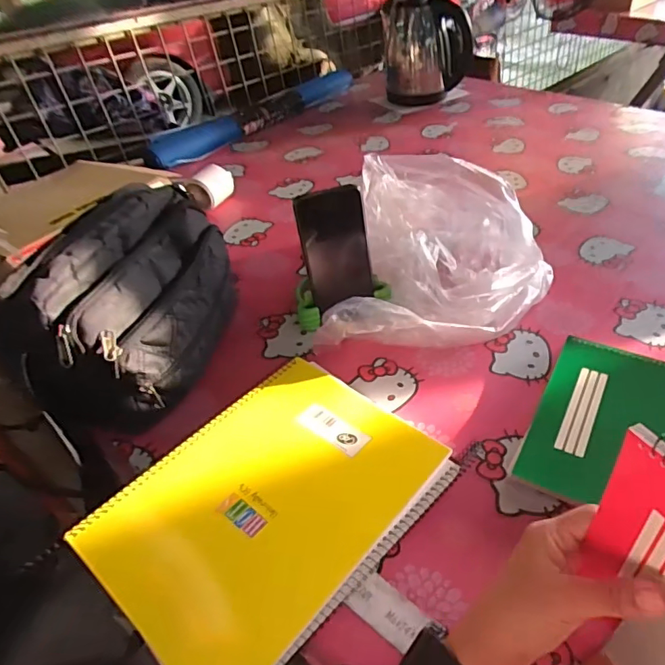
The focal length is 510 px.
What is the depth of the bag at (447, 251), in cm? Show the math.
Endpoints: (315, 344), (513, 189)
Physical size: about 31.5 cm
Apparent size = sqrt((513 - 315)^2 + (344 - 189)^2) = 251 px
Distance = focal length * physical size / apparent size = 510 * 31.5 / 251 = 64.0 cm
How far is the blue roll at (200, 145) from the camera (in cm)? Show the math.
Endpoints: (146, 156), (242, 129)
Physical size: about 20.7 cm
Apparent size = sqrt((242 - 146)^2 + (156 - 129)^2) = 100 px
Distance = focal length * physical size / apparent size = 510 * 20.7 / 100 = 105.6 cm
